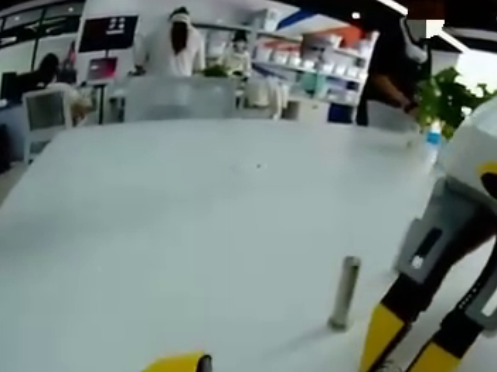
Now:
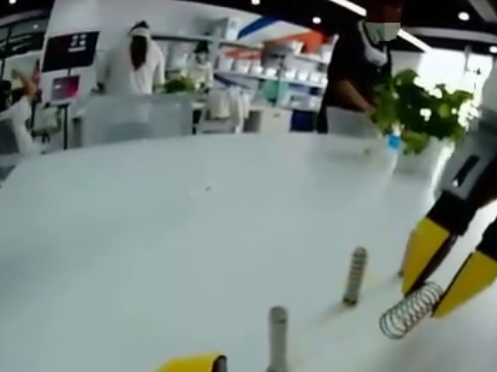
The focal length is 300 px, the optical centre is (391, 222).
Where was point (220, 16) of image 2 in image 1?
[259, 7]
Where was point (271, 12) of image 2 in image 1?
[310, 5]
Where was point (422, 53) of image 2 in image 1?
[460, 53]
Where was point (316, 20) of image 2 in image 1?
[355, 15]
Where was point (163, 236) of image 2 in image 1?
[215, 204]
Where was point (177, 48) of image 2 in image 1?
[215, 36]
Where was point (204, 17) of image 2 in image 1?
[243, 7]
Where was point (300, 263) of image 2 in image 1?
[351, 237]
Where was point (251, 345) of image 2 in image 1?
[306, 303]
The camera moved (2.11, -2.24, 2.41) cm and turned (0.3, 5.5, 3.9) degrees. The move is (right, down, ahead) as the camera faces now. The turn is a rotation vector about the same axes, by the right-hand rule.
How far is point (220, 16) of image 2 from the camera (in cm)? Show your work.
Same point in image 1: (259, 7)
Lens distortion: too large to triangulate
Estimated depth: about 344.9 cm
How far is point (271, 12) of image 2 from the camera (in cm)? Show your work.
Same point in image 1: (310, 5)
Lens distortion: too large to triangulate
Estimated depth: about 393.2 cm
